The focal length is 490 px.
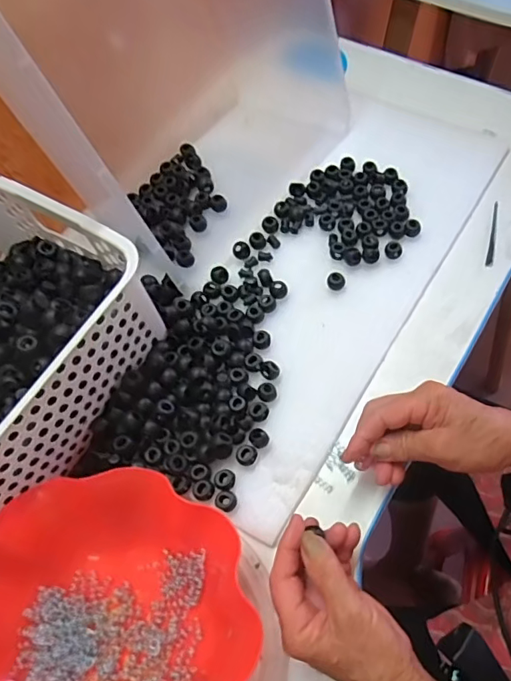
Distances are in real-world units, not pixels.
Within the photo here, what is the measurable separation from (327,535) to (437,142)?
480 mm

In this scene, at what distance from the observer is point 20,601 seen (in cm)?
39.5

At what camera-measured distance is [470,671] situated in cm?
29.5

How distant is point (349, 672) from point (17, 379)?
0.32 meters

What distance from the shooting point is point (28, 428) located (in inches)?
15.52

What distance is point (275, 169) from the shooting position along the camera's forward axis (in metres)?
0.61

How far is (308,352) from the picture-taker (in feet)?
1.56

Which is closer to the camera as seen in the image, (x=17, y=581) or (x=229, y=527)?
(x=229, y=527)

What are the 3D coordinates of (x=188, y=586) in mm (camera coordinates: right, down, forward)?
(-49, 198, 384)

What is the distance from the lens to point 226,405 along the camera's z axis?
447 millimetres

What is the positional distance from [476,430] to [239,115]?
1.677ft

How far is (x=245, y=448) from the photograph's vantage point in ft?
1.40

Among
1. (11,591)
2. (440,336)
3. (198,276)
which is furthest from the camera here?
(198,276)

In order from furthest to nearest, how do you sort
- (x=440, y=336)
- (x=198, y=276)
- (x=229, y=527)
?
1. (x=198, y=276)
2. (x=440, y=336)
3. (x=229, y=527)

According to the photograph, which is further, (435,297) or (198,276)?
(198,276)

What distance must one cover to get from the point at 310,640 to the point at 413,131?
1.823 ft

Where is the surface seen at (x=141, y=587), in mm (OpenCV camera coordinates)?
(-87, 203, 399)

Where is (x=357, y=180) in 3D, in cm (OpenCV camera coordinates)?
(12.2, -17.1, 56.7)

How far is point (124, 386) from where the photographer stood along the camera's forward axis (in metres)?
0.46

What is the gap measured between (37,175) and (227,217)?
0.18m

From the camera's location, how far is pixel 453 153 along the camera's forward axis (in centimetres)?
58.3

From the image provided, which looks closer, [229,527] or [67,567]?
[229,527]

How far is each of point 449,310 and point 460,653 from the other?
0.32 m
